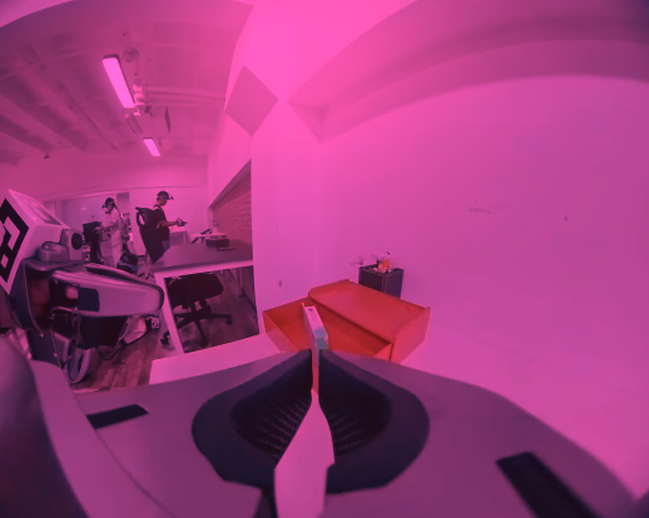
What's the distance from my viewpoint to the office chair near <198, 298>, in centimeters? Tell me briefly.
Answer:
It's roughly 141.3 cm from the lens.
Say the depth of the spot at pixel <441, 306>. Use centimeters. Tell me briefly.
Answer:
The spot at pixel <441, 306> sits about 43.6 cm away.
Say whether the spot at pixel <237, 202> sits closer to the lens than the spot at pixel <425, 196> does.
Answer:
no
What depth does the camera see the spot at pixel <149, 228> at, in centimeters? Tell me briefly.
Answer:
Somewhere near 121.2 cm.
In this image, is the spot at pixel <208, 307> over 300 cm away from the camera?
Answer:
no
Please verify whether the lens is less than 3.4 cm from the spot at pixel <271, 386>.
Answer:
no
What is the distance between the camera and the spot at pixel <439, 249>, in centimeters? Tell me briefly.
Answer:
Around 43.2 cm.
